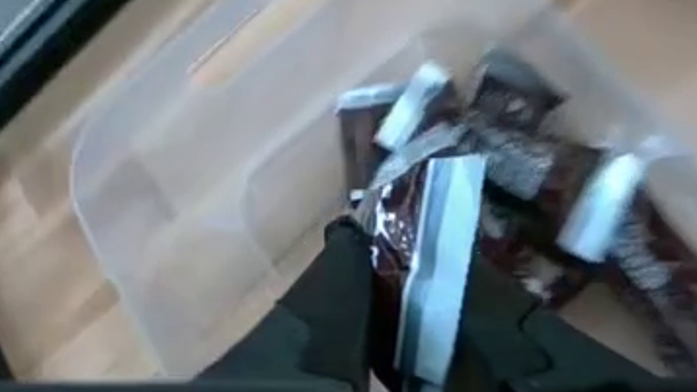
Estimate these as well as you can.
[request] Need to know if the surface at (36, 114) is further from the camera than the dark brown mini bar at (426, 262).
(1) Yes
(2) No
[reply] (1) Yes
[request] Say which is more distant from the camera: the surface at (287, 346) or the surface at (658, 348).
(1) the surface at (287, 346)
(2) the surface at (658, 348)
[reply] (2) the surface at (658, 348)
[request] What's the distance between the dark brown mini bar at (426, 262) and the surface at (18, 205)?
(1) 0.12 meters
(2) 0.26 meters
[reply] (2) 0.26 meters
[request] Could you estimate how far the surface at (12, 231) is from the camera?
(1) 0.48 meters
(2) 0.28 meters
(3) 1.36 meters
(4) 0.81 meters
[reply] (2) 0.28 meters
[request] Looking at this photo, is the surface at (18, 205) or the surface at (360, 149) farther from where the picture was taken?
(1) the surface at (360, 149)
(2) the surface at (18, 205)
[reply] (2) the surface at (18, 205)
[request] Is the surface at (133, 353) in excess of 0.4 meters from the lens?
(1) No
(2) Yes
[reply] (1) No
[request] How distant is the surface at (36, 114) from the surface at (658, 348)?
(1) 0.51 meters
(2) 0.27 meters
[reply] (2) 0.27 meters
